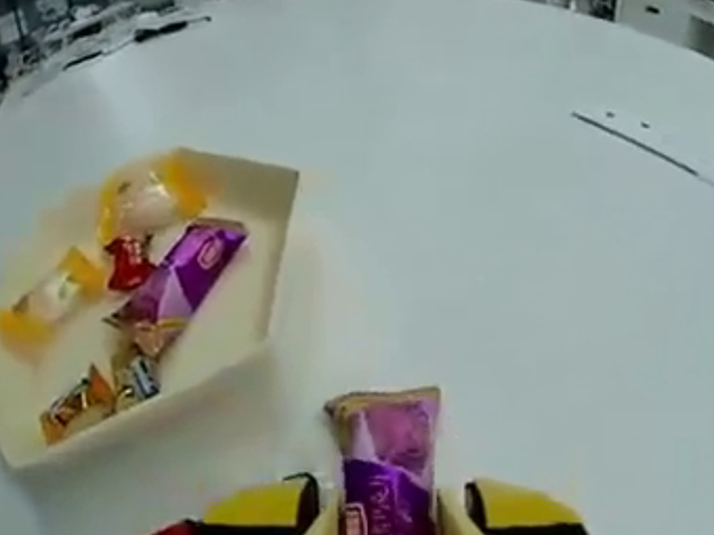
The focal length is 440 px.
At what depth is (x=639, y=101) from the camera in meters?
0.377

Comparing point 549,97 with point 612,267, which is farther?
point 549,97

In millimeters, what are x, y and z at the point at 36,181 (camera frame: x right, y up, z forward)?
(-342, 96, 375)

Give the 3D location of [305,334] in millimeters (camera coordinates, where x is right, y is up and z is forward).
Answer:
(-23, -30, 195)

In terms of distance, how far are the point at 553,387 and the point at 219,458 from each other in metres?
0.135

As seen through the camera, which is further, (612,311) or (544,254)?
(544,254)

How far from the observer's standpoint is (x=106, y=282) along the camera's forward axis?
0.217 metres

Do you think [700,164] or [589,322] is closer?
[589,322]

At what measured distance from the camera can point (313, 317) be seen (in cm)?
20.1

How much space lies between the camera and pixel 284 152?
0.326m

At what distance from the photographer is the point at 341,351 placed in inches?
7.31

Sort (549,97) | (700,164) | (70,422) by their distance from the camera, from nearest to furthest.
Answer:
(70,422)
(700,164)
(549,97)

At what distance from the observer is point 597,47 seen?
1.808 feet

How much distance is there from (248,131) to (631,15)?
215.8 cm

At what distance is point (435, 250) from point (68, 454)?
196 millimetres

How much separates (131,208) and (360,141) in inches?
6.78

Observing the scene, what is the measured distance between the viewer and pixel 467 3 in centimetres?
82.0

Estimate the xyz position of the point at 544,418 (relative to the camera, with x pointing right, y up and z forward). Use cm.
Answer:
(7.1, -5.7, 15.0)

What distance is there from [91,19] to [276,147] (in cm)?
545.7

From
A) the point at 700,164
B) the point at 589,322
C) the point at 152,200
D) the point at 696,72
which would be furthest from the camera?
the point at 696,72

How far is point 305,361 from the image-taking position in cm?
18.3

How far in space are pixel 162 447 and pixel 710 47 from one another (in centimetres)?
283.1

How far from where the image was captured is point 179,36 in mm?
858
